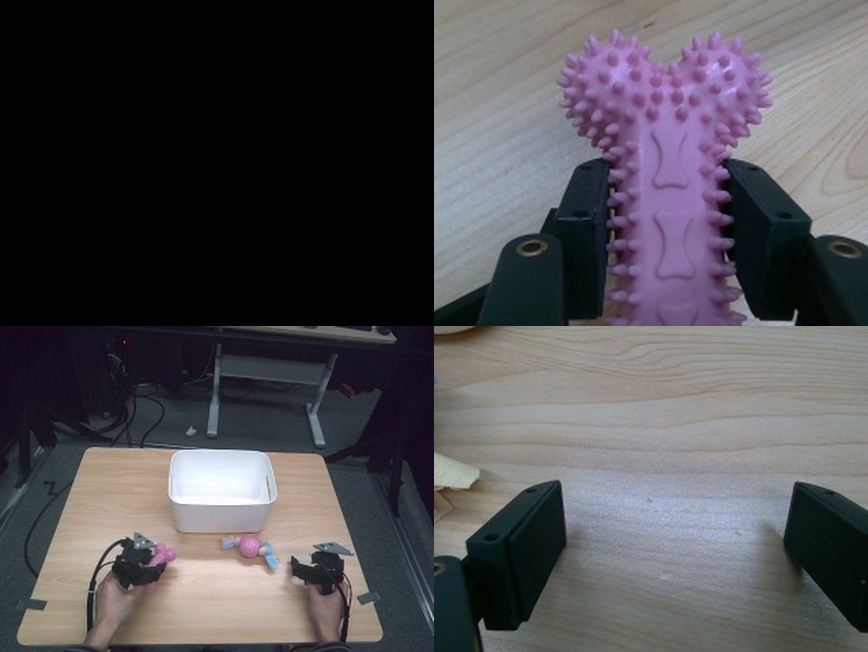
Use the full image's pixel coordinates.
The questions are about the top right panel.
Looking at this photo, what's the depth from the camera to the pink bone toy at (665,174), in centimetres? roughly 8.8 centimetres
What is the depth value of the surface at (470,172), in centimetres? roughly 14.1 centimetres
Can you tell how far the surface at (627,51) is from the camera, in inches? roughly 3.8 inches
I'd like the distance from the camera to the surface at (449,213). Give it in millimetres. roughly 134 millimetres
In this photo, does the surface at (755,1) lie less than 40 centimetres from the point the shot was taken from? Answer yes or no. yes
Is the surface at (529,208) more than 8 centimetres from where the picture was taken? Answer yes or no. yes
